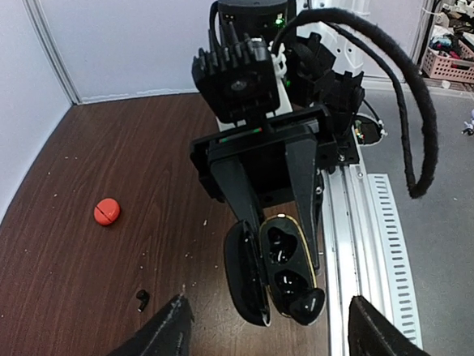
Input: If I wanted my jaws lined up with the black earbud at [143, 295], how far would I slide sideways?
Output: 7.0 in to the left.
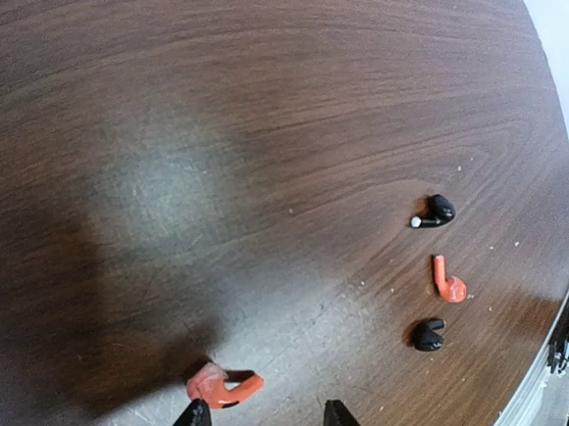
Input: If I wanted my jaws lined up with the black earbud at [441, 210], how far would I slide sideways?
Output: 3.9 in to the right.
